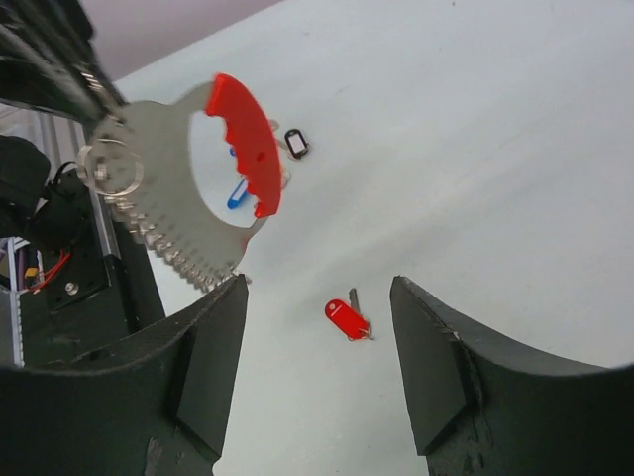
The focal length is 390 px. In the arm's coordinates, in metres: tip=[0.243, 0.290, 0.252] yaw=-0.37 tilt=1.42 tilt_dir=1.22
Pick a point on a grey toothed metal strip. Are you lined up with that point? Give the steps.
Grey toothed metal strip: pixel (165, 212)
Spot straight below the gripper: (362, 388)
Error right in the image ≈ -0.067 m
Error up in the image ≈ 0.036 m
Image right, in the arm's axes = (cos(yaw), sin(yaw)) = (cos(-0.37), sin(-0.37)) = (0.932, -0.362)
Image up, in the arm's axes = (-sin(yaw), cos(yaw)) = (0.362, 0.932)
Move = error right × image right + error up × image up = -0.067 × (0.932, -0.362) + 0.036 × (0.362, 0.932) = (-0.049, 0.058) m
Goal = tip + move = (0.243, 0.290) + (-0.049, 0.058) = (0.194, 0.348) m
Length of the move = √((-0.049)² + 0.058²) = 0.076 m
Lined up (within 0.02 m)? 0.076 ≥ 0.02, so no
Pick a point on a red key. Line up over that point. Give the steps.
Red key: pixel (340, 312)
Spot straight below the gripper: (362, 388)
Error right in the image ≈ -0.017 m
Error up in the image ≈ 0.069 m
Image right, in the arm's axes = (cos(yaw), sin(yaw)) = (cos(-0.37), sin(-0.37)) = (0.932, -0.362)
Image up, in the arm's axes = (-sin(yaw), cos(yaw)) = (0.362, 0.932)
Move = error right × image right + error up × image up = -0.017 × (0.932, -0.362) + 0.069 × (0.362, 0.932) = (0.009, 0.070) m
Goal = tip + move = (0.243, 0.290) + (0.009, 0.070) = (0.252, 0.360) m
Length of the move = √(0.009² + 0.070²) = 0.071 m
Lined up before moving (within 0.02 m)? 0.071 ≥ 0.02, so no
